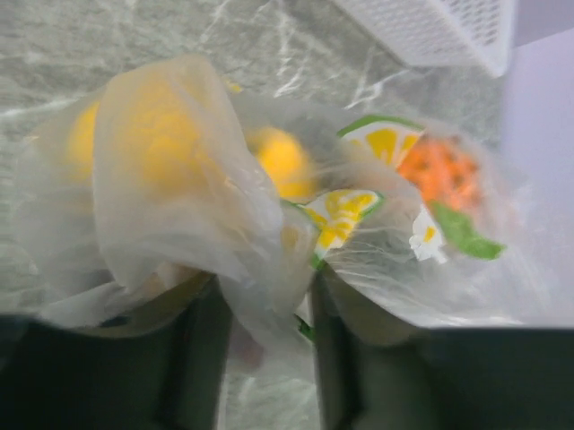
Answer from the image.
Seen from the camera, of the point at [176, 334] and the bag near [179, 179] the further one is the bag near [179, 179].
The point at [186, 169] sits 14.8 cm from the camera.
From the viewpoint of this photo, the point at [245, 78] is 28.9 cm away.
